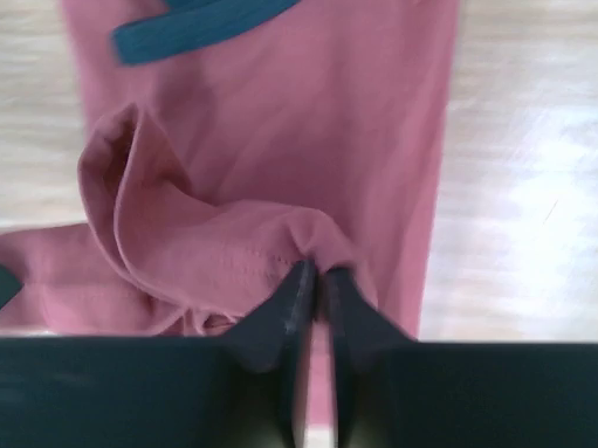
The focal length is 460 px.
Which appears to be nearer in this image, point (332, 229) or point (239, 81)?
point (332, 229)

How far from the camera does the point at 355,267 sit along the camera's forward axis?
0.141 m

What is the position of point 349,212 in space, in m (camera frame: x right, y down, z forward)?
(0.025, -0.006, 0.227)

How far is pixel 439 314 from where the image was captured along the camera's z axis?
0.839ft

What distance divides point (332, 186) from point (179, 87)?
9.0 cm

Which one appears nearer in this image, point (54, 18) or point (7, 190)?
point (54, 18)

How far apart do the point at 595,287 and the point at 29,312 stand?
26.1cm

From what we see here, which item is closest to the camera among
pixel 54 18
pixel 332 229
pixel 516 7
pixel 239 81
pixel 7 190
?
pixel 332 229

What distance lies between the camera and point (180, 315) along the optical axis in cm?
16.2

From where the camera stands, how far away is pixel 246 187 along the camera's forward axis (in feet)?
0.762

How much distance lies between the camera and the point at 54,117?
0.269m

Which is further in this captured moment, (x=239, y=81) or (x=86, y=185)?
(x=239, y=81)

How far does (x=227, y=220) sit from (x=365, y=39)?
0.343ft

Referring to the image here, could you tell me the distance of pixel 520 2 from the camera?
0.189 metres

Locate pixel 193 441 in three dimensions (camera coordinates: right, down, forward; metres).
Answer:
(-0.007, 0.014, 0.031)

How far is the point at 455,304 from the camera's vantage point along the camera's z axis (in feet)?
0.823

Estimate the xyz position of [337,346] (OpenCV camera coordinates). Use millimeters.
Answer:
(7, 21, 78)

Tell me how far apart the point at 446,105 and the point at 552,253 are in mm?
94

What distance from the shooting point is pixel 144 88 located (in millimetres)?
231

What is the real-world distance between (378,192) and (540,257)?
0.092 meters

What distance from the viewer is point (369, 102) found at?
208 mm

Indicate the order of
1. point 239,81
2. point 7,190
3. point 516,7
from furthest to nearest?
point 7,190
point 239,81
point 516,7

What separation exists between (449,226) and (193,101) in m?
0.145
